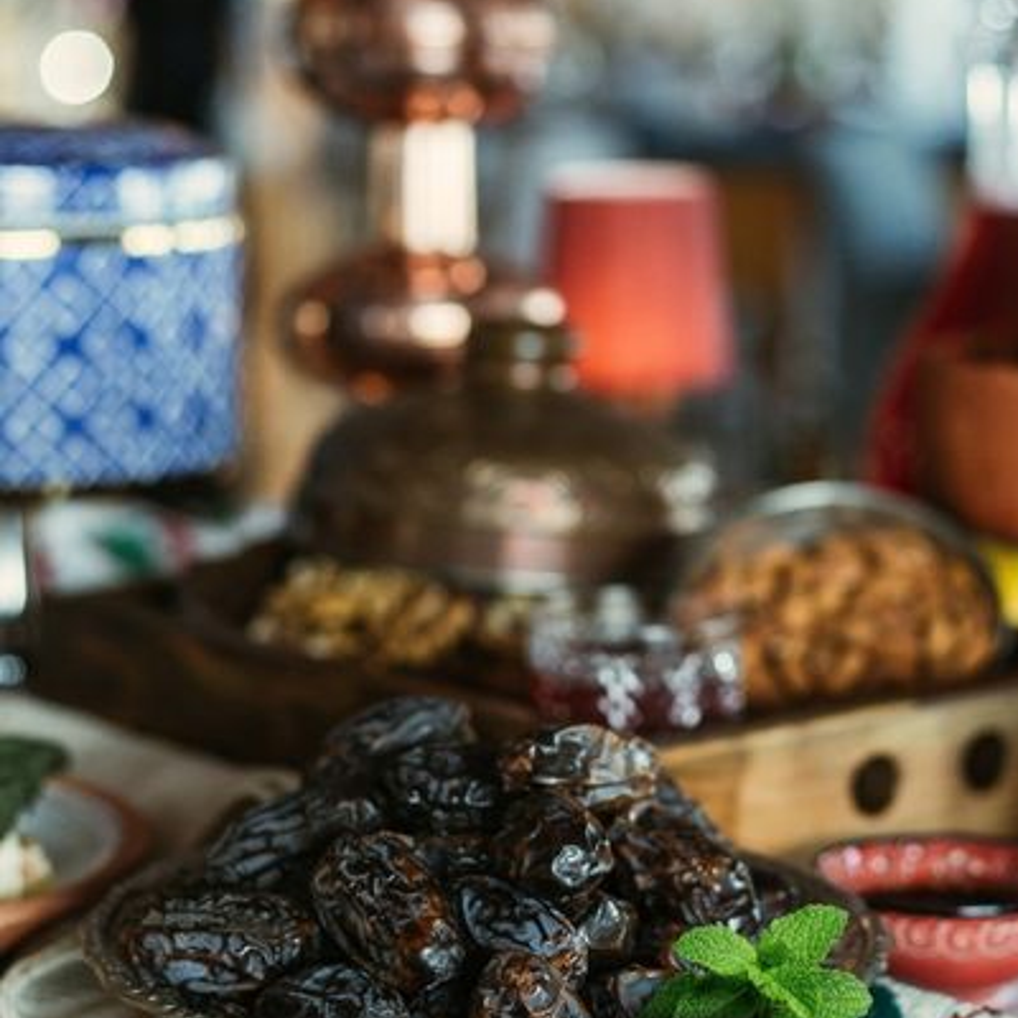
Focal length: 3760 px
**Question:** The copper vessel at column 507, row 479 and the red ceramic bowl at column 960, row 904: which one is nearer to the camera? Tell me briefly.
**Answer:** Looks like the red ceramic bowl.

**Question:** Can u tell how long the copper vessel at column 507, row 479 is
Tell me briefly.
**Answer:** Looks like 14.9 cm.

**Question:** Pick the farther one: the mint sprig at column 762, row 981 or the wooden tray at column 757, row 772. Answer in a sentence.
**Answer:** That would be the wooden tray.

